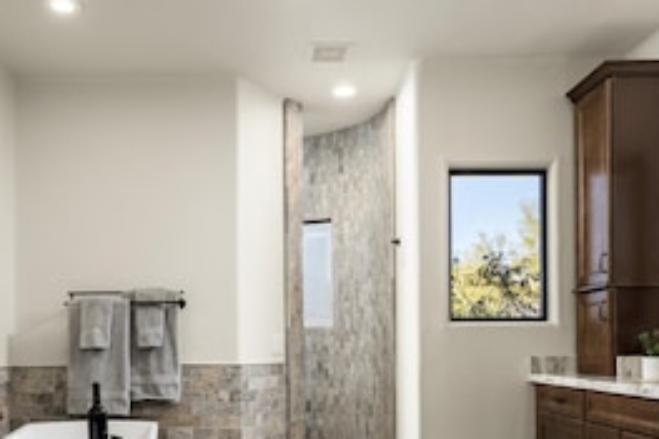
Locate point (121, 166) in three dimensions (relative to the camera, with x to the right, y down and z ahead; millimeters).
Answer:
(-1266, -296, 4550)

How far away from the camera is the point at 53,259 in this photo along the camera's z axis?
174 inches

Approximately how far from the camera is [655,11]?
399 centimetres

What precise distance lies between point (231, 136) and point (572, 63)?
2.05 meters

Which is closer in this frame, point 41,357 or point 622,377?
point 622,377

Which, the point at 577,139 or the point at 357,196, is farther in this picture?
the point at 357,196

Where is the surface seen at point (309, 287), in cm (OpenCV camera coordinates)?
(-16, 55, 582)

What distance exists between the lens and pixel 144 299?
13.9ft

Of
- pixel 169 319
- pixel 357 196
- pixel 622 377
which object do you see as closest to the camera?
pixel 622 377

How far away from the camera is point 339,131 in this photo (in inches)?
234

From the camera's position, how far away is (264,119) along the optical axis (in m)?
4.87

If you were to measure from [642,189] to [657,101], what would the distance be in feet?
1.48

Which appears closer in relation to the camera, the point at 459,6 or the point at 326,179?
the point at 459,6

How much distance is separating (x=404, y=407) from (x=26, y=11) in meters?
3.06

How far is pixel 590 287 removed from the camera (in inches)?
162

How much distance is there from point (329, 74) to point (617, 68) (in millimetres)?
1637

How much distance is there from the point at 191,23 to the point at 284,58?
0.67m

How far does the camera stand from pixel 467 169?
447 centimetres

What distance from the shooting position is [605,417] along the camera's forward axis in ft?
10.7

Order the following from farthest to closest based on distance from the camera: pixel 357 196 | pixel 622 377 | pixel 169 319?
pixel 357 196
pixel 169 319
pixel 622 377

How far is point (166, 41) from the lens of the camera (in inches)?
163

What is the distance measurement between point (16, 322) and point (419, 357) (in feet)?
7.94

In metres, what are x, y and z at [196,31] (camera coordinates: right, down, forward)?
(-0.70, -0.95, 4.03)
